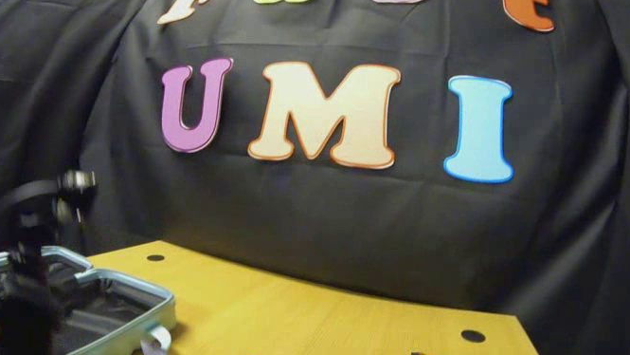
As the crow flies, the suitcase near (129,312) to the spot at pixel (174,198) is eighteen inches.
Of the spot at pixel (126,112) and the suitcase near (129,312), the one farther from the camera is the spot at pixel (126,112).
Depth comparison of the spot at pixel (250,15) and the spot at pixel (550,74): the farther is the spot at pixel (250,15).
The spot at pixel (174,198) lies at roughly thirty-three inches from the camera.
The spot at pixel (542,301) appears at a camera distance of twenty-two inches.
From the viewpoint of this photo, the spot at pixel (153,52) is thirty-four inches away.
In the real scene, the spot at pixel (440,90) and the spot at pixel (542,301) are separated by twenty-seven inches, point to point.
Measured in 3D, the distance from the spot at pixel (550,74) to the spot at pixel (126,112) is fifty-one inches.
